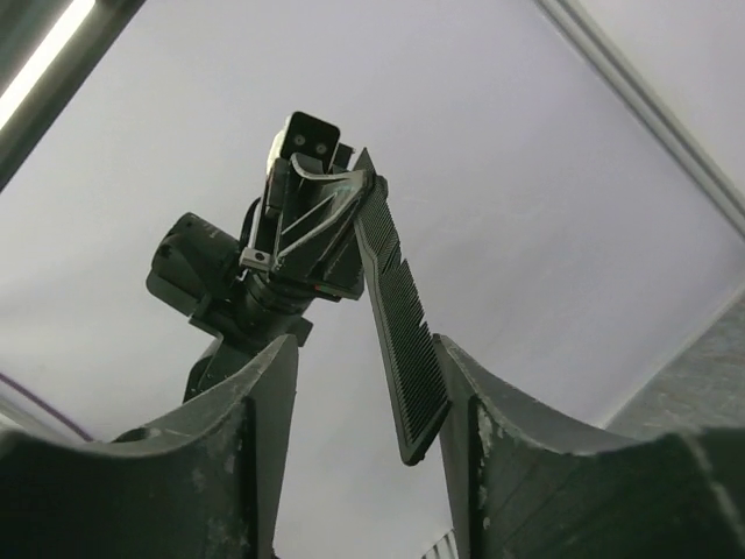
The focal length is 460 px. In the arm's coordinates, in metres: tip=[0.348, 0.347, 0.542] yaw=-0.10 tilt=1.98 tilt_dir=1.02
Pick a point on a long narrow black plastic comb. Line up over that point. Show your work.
Long narrow black plastic comb: pixel (414, 377)
Spot straight below the gripper: (376, 355)
Gap right in the image ≈ 0.008 m
Gap up in the image ≈ -0.015 m
Image right, in the arm's axes = (cos(yaw), sin(yaw)) = (cos(-0.10), sin(-0.10)) = (0.995, -0.100)
Image up, in the arm's axes = (-sin(yaw), cos(yaw)) = (0.100, 0.995)
Move = gap right * image right + gap up * image up = 0.008 * (0.995, -0.100) + (-0.015) * (0.100, 0.995) = (0.006, -0.016) m
New position = tip + move = (0.348, 0.347) + (0.006, -0.016) = (0.354, 0.331) m
Length of the move = sqrt(0.006^2 + (-0.016)^2) = 0.017 m
Lined up to begin with (within 0.02 m)? 0.017 < 0.02, so yes
